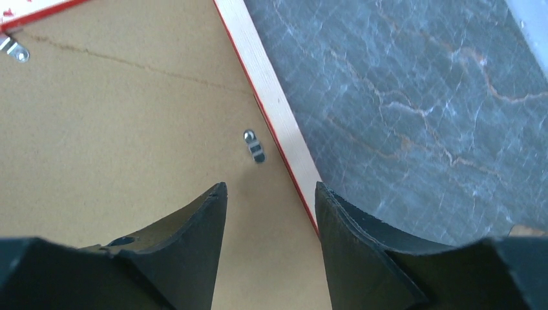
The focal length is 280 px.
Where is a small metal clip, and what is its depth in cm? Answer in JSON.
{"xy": [250, 138], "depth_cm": 18.0}
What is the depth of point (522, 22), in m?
0.224
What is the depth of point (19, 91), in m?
0.156
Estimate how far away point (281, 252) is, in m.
0.191
